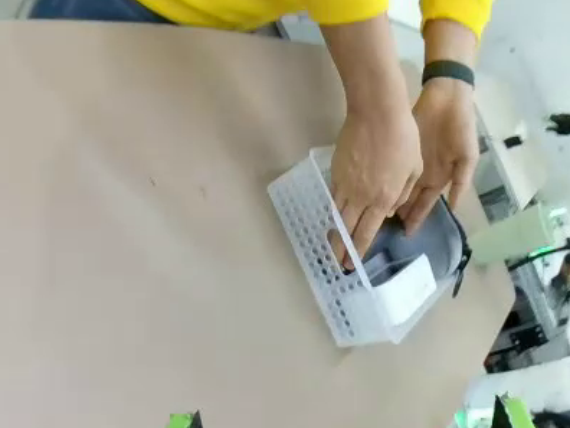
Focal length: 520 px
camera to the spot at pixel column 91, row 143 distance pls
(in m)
Roughly 0.410 metres

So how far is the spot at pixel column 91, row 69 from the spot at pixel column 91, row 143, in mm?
Roughly 77 millimetres

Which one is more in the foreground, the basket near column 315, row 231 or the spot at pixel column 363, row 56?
The spot at pixel column 363, row 56

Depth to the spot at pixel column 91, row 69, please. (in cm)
Roughly 43.7 centimetres

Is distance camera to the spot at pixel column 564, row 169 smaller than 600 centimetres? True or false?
True

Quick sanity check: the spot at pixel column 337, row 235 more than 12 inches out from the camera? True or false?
True

